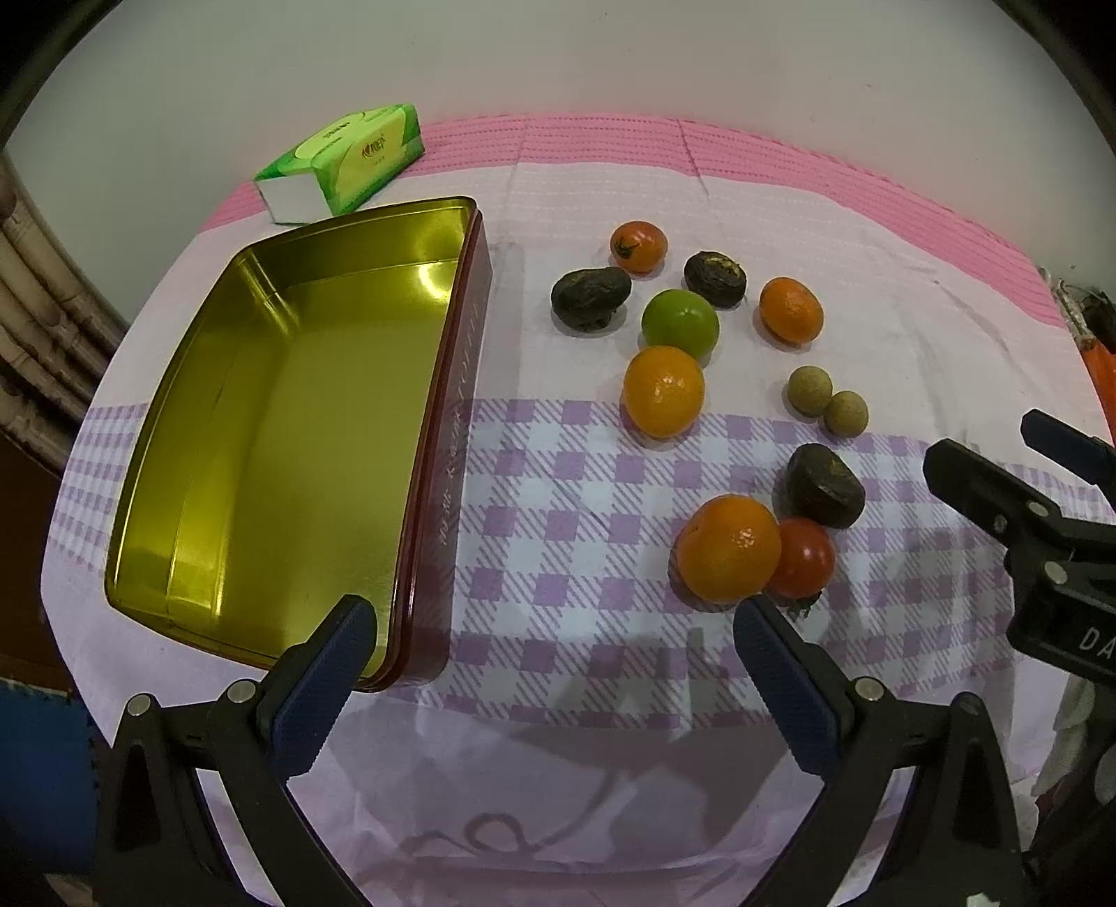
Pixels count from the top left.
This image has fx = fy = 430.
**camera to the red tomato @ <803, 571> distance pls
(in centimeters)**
The red tomato @ <803, 571> sits about 13.8 cm away.

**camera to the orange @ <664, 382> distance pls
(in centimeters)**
The orange @ <664, 382> sits about 16.5 cm away.

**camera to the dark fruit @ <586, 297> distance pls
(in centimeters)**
The dark fruit @ <586, 297> sits about 19.3 cm away.

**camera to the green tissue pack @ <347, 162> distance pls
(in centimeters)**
The green tissue pack @ <347, 162> sits about 24.6 cm away.

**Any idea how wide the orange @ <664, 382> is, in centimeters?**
roughly 3.4 cm

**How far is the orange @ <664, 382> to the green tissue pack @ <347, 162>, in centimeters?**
~30.8 cm

